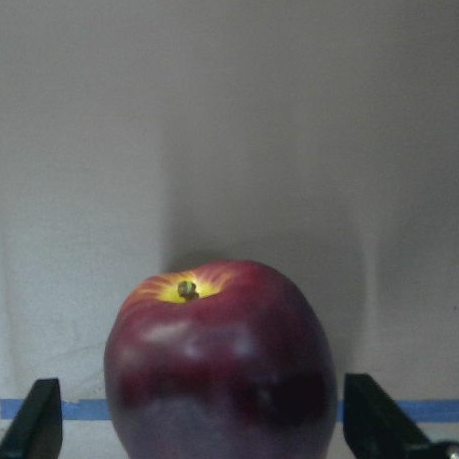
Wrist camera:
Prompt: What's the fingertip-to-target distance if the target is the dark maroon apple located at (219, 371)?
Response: 1.7 cm

